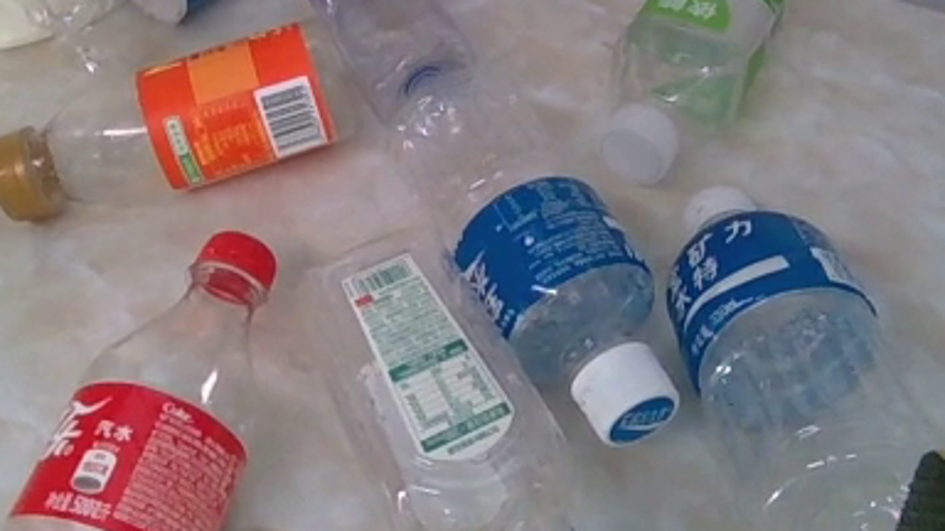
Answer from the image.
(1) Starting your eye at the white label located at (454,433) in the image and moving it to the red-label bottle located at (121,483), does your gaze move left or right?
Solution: left
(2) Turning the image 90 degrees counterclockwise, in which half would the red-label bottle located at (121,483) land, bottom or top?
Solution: bottom
